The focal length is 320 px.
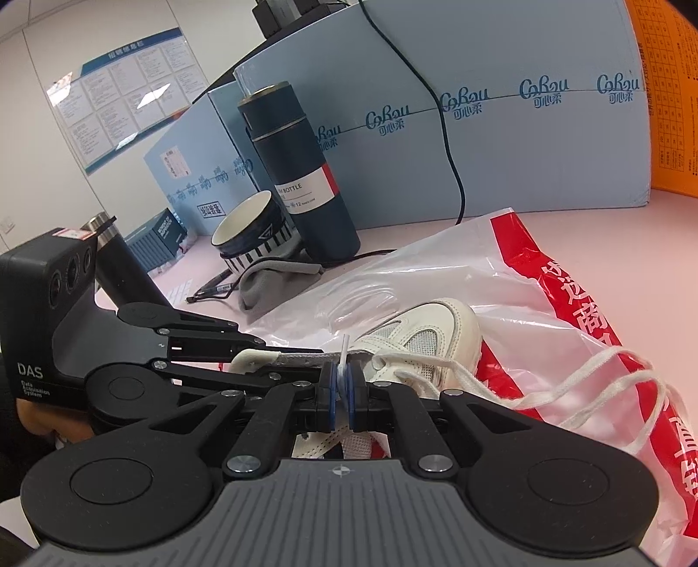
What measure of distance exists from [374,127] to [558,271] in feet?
0.806

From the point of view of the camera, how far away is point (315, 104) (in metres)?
0.340

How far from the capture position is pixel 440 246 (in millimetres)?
277

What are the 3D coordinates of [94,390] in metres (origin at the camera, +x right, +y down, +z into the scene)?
(-0.102, 0.042, 0.105)

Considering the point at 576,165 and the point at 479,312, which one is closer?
the point at 479,312

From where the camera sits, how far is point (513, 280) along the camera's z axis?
8.92 inches

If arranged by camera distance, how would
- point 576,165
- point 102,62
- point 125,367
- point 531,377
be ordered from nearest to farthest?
1. point 125,367
2. point 531,377
3. point 576,165
4. point 102,62

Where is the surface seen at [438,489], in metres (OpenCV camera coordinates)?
(0.018, 0.035, 0.047)

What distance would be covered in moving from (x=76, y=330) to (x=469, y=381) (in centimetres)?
20.0

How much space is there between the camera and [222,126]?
43.4 centimetres

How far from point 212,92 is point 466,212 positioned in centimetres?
40.1

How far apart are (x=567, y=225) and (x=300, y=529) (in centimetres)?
36.6

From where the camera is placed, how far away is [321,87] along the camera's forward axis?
0.322 m

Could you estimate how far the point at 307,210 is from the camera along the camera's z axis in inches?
13.91

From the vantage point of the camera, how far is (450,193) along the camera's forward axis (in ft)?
1.157

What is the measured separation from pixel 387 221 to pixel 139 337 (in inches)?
13.30

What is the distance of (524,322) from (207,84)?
9.153 feet

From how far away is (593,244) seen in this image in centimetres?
24.5

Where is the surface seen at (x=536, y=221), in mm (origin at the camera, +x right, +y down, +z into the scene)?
(221, -76, 308)

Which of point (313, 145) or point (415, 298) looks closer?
point (415, 298)

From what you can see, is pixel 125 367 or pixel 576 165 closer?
pixel 125 367

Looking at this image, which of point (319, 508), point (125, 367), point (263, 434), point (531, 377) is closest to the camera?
point (319, 508)

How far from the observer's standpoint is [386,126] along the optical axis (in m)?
0.327
